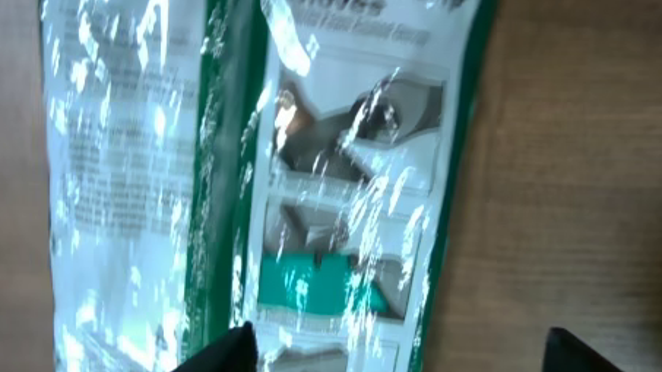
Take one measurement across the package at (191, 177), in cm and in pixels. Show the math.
Actual size ≈ 14.6 cm
Edges: (50, 177), (455, 177)
Apparent size = 455 - 50 = 405 px
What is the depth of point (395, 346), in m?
0.180
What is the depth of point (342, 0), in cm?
15.1
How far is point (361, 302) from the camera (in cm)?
17.6
